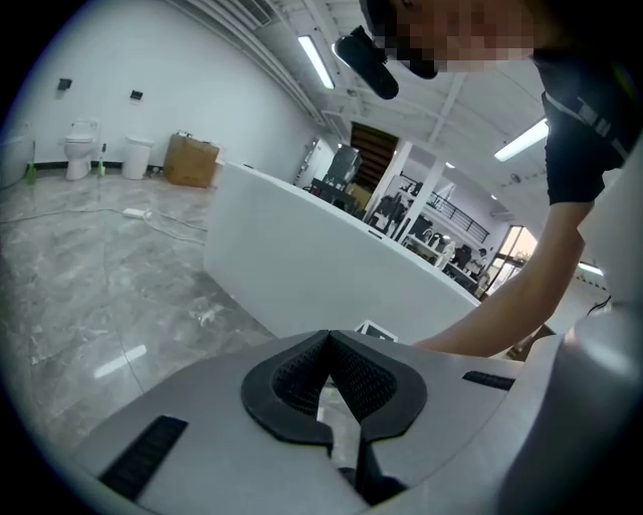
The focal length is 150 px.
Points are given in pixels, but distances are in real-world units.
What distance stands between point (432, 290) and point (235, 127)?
3.718 metres

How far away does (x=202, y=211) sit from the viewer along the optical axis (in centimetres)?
121.3

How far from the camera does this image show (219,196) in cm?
55.6

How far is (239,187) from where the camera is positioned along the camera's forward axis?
1.666 ft

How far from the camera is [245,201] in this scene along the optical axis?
509mm

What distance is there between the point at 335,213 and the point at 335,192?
2.699 metres

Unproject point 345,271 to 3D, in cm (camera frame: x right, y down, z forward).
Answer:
(5.7, 4.4, 43.3)

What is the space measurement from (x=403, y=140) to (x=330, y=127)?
2.175 meters

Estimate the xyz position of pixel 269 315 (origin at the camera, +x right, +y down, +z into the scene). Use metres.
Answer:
(-0.229, 0.245, 0.578)

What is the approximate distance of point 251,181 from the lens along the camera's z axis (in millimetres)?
484

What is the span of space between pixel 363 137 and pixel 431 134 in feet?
5.717

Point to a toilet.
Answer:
[80,147]

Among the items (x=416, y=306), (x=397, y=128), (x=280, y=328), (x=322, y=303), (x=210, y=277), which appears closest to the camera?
(x=416, y=306)

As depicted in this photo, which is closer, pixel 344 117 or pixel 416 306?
pixel 416 306

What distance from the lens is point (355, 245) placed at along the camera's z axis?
41.0 cm

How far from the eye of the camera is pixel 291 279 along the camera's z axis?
1.649 feet

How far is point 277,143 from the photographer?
10.518 feet

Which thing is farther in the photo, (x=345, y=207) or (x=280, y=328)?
(x=345, y=207)
